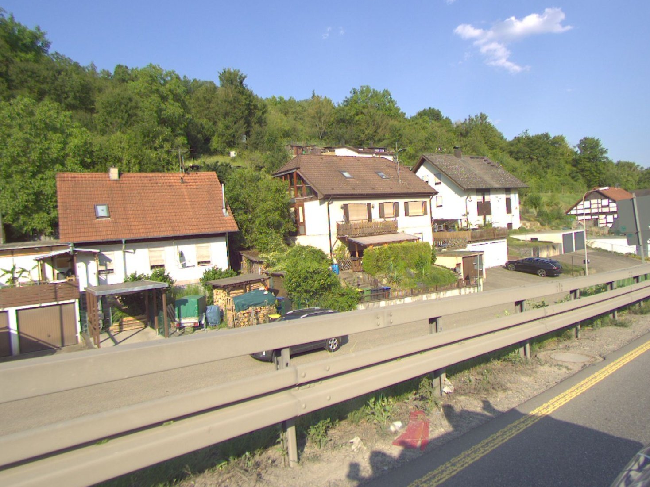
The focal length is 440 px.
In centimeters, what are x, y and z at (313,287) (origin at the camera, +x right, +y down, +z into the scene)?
(-65, 225, 2366)

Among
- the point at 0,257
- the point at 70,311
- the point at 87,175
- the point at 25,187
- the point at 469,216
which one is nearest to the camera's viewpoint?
the point at 70,311

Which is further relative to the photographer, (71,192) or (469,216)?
(469,216)

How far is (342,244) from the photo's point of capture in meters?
33.8

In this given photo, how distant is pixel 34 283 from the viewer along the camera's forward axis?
26.7 metres

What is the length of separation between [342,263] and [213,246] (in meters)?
9.73

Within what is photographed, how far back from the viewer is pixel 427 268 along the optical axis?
3278 cm

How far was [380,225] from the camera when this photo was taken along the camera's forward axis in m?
34.2

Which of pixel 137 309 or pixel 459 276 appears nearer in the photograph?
pixel 137 309

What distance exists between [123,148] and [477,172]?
4208 cm

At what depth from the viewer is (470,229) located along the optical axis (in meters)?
48.5

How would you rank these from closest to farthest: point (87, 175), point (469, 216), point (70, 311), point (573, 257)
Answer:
point (70, 311), point (87, 175), point (573, 257), point (469, 216)

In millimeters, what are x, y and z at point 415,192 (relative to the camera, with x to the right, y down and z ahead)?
(7795, -4257, 38272)

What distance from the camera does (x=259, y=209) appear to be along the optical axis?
101 ft

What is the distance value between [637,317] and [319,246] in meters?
26.1

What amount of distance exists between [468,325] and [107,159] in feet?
100

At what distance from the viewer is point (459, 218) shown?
179 ft

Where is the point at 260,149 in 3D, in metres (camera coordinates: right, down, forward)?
(-10.39, -14.64, 70.21)

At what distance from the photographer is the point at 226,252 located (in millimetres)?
29778

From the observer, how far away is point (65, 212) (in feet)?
83.5

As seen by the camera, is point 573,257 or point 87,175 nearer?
point 87,175

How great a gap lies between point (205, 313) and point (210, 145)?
194 ft

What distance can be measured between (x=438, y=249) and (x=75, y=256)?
2650cm
